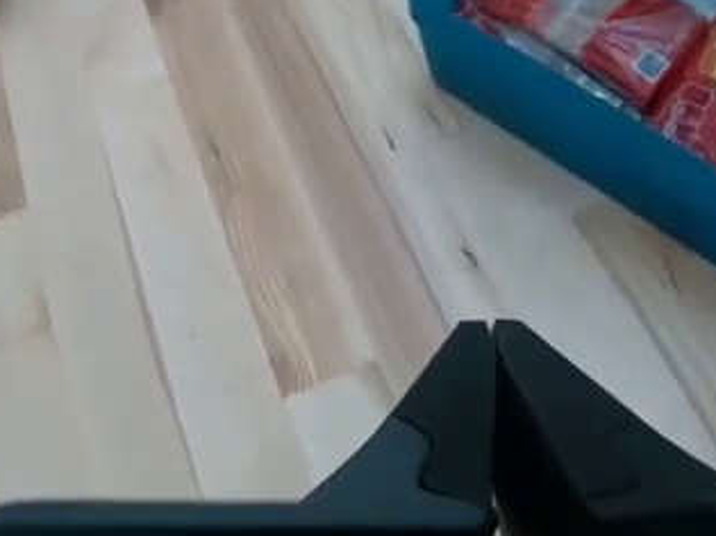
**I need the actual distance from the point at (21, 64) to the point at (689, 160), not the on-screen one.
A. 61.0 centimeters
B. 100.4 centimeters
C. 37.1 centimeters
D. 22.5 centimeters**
C

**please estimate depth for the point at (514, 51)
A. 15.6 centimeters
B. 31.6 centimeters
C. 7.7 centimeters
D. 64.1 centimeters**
B

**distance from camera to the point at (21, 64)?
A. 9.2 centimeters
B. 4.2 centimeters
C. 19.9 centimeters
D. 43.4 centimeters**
D

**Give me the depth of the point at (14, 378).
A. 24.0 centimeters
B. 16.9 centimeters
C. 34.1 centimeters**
C

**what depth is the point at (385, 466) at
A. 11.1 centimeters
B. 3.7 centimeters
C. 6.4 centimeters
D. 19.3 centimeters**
C

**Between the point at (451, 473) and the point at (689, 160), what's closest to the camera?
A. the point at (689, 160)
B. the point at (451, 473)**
B

